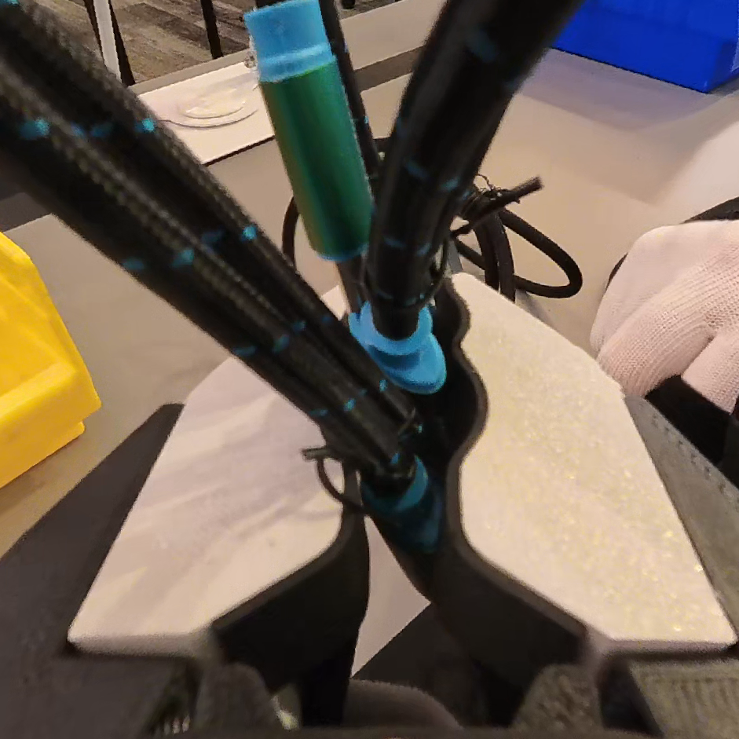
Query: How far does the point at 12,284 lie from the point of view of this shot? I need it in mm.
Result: Roughly 277 mm.
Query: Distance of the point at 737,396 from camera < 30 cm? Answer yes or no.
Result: Yes.
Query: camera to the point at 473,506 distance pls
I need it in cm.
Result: Roughly 7.7 cm.
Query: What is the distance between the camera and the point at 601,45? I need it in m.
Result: Roughly 0.616 m.
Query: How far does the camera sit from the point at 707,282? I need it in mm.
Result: Roughly 192 mm.
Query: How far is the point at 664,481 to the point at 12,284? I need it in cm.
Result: Roughly 27.7 cm.
